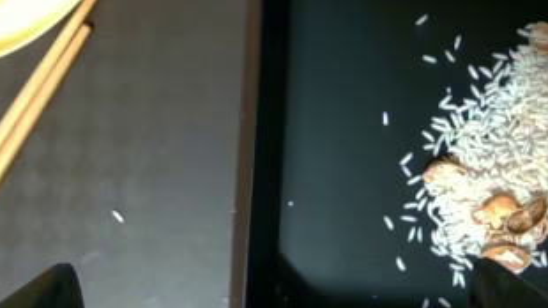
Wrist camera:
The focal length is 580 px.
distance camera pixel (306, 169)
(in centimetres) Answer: 27 centimetres.
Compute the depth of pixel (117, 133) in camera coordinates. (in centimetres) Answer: 27 centimetres.
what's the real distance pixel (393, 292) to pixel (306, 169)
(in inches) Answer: 3 inches.
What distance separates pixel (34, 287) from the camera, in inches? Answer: 3 inches.
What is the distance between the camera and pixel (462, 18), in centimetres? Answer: 25 centimetres.
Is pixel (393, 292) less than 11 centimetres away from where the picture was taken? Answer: No.
